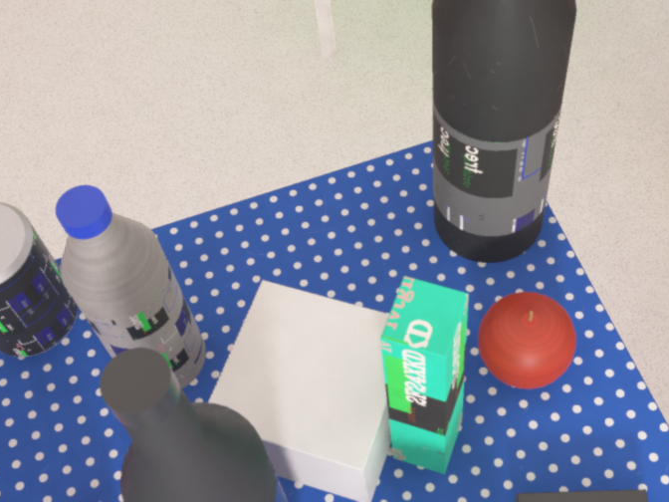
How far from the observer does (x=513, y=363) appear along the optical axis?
2.224 feet

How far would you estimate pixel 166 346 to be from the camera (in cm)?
69.0

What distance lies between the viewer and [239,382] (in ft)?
2.182

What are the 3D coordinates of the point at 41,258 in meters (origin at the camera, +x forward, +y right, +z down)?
(0.713, -0.207, 0.005)

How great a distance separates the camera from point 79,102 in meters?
1.974

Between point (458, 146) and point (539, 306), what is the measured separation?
125 millimetres

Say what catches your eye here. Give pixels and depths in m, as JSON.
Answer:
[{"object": "box", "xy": [425, 372], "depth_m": 0.556}, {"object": "can", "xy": [2, 278], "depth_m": 0.683}, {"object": "bottle", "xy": [125, 283], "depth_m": 0.619}]

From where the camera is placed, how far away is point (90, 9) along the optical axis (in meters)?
2.105

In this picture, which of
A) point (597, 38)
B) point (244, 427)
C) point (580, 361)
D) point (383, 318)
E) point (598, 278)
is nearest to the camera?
point (244, 427)

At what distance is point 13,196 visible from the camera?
186.7 centimetres

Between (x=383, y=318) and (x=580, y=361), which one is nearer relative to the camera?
(x=383, y=318)

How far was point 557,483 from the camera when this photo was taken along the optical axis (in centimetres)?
68.2

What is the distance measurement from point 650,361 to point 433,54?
1.094 metres

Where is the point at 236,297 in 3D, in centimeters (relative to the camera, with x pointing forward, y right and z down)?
(78.3, -7.7, 3.6)

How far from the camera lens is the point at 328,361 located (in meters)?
0.667

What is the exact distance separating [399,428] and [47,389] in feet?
0.918

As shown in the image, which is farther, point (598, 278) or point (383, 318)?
point (598, 278)

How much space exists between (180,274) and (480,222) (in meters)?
0.243
